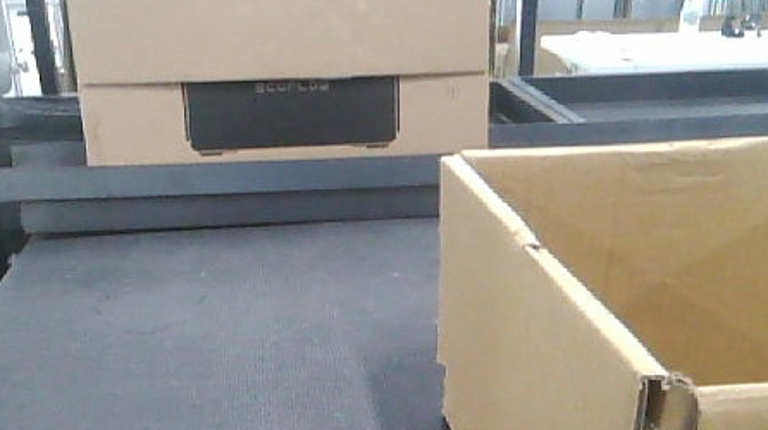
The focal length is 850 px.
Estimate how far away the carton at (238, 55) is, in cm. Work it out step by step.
Actual size ≈ 49.8 cm
Endpoints: (75, 61), (490, 47)
Apparent size = √((490 − 75)² + (61 − 47)²) = 415 px
Distance from the camera = focal length × actual size / apparent size = 850 × 49.8 / 415 = 102.0 cm
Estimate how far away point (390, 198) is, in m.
1.08
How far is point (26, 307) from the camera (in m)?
0.86
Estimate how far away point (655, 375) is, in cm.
28.0
